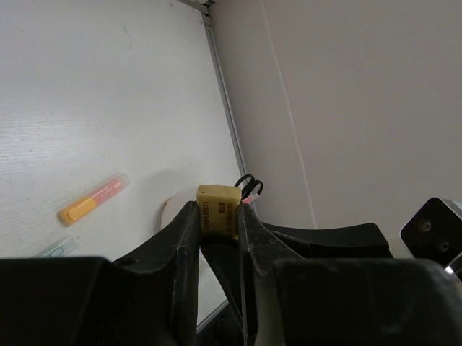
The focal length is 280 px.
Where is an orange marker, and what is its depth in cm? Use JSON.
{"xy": [73, 213], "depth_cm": 38.1}
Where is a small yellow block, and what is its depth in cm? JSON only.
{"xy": [219, 201], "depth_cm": 13.7}
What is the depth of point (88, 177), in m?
0.420
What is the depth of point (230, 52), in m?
0.780
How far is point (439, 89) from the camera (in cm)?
54.5
